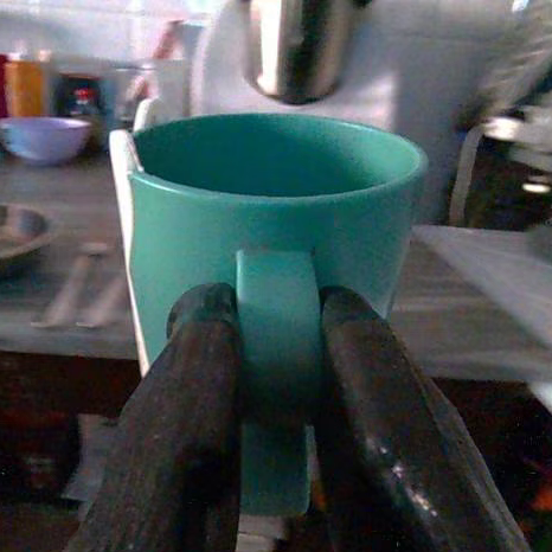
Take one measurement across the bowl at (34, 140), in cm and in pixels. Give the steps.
Physical size ≈ 13.4 cm
Endpoints: (0, 140), (87, 140)
Apparent size = 87 - 0 = 87 px
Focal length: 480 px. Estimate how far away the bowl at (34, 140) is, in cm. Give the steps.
Depth = focal length * physical size / apparent size = 480 * 13.4 / 87 = 73.9 cm
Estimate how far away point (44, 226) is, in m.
0.420
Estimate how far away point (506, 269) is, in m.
0.496
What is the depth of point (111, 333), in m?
0.327
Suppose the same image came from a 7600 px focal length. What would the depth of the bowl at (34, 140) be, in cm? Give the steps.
Depth = focal length * physical size / apparent size = 7600 * 13.4 / 87 = 1170.6 cm
